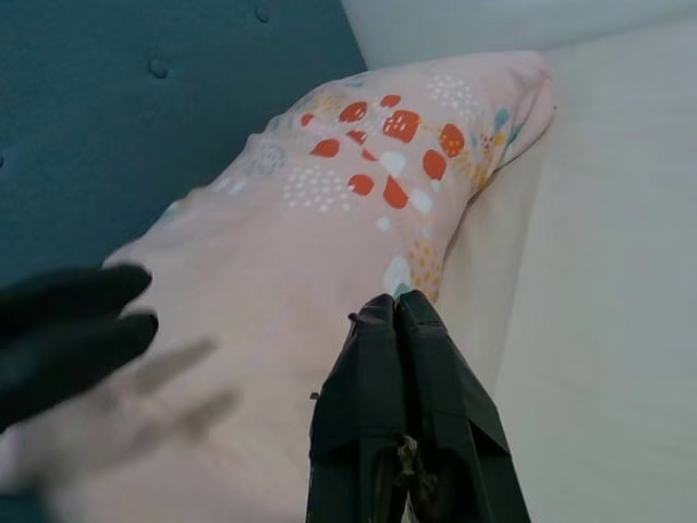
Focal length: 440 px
depth at point column 461, row 301: 0.390m
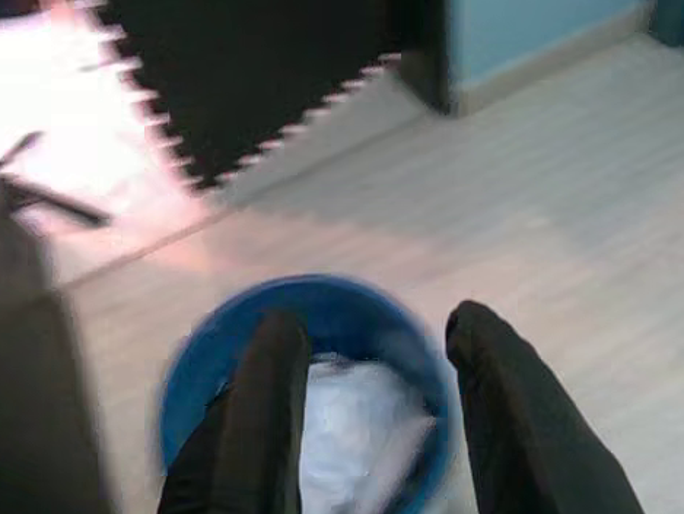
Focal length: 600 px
depth at point column 325, row 250: 1.025m
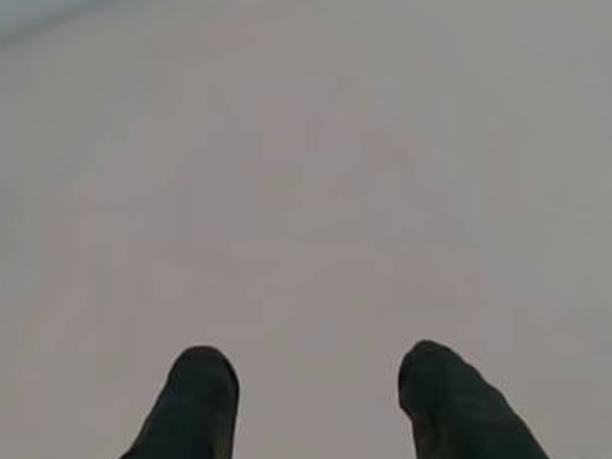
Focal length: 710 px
depth at point column 423, row 303: 0.484m
